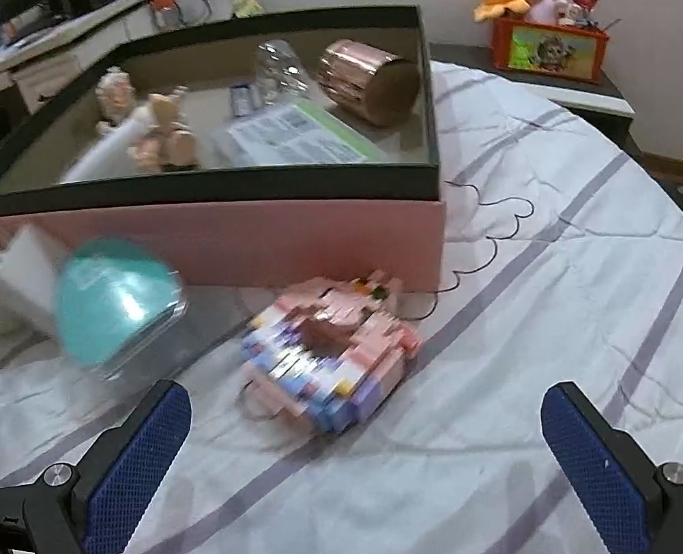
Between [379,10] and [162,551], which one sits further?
[379,10]

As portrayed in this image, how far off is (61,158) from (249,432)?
272 millimetres

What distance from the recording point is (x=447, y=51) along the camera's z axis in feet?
3.725

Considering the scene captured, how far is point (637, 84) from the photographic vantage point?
1.088 metres

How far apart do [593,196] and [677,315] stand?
81 millimetres

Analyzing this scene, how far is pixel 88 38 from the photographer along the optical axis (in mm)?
884

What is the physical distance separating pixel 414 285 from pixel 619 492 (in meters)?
0.114

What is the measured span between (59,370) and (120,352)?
6.5 cm

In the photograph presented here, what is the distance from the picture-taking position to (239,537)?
0.366 ft

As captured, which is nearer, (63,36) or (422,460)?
(422,460)

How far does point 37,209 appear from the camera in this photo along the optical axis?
15.9 cm

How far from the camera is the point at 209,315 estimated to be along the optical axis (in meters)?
0.171

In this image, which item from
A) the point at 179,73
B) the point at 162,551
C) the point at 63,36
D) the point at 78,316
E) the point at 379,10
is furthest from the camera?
the point at 63,36

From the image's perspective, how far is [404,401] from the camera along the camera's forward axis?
0.138m

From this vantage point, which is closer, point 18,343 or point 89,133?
point 18,343

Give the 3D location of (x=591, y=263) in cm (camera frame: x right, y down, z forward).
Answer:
(11.1, -0.6, 16.5)

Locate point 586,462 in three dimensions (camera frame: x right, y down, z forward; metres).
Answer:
(0.055, 0.043, 0.078)

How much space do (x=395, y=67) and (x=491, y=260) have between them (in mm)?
129

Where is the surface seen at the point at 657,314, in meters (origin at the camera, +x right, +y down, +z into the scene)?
(0.134, 0.017, 0.142)

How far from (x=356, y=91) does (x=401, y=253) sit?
125mm

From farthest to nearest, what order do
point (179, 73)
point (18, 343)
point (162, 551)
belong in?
point (179, 73)
point (18, 343)
point (162, 551)

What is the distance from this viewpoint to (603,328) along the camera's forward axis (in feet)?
0.470

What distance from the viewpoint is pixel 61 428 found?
0.139 metres
